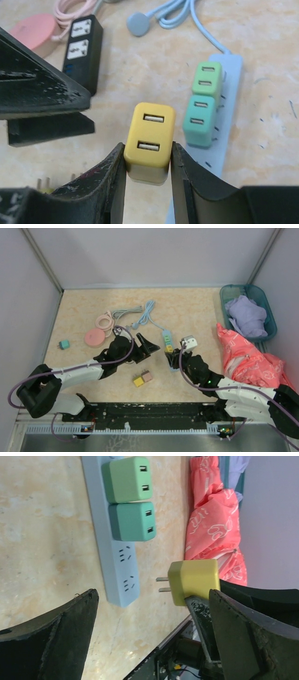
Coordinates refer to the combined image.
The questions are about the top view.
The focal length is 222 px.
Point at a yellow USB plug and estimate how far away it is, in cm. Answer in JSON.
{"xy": [150, 135], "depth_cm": 12.5}
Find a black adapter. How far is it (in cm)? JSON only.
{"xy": [81, 48], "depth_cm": 36.1}
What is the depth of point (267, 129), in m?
0.26
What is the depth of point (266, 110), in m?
0.27
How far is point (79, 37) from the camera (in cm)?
37.6
